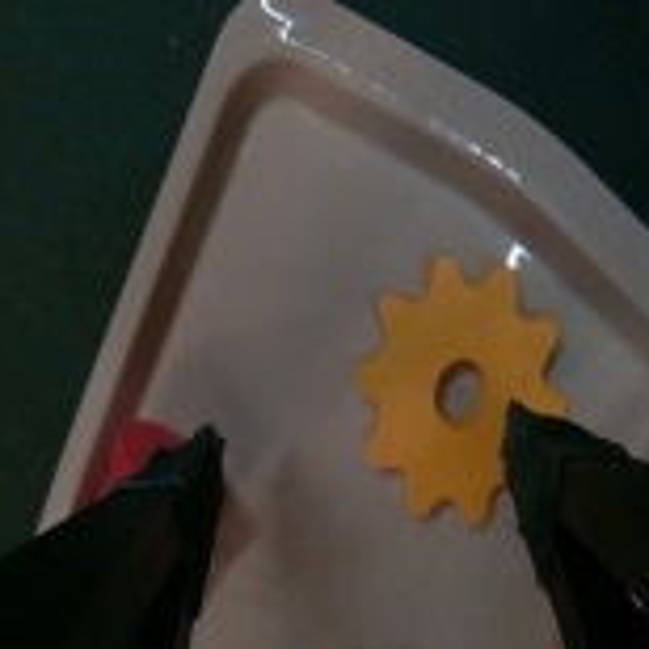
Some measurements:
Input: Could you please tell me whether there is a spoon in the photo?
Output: No, there is no spoon in view.
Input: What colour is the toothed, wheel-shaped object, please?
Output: Yellow-orange.
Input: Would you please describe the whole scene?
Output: A toothed wheel with a hole in its middle lies in a pale tray with a raised rim, on a dark surface. Two dark gripper fingers reach in from the lower corners, and a red object is partly hidden behind the left one.
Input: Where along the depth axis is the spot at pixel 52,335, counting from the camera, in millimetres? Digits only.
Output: 171
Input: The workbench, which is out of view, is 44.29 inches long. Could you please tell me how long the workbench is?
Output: 44.29 inches.
